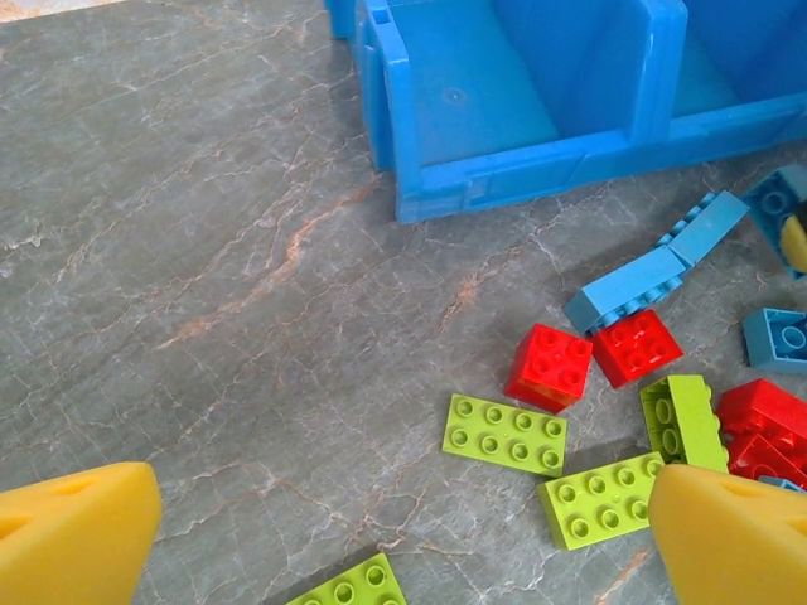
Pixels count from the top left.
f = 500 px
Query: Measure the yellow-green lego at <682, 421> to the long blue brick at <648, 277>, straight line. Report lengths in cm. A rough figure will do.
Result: 8
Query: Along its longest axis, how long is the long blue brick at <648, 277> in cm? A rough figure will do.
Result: 7
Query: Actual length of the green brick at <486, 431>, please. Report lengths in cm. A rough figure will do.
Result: 6
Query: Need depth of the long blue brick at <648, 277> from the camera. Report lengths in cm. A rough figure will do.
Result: 28
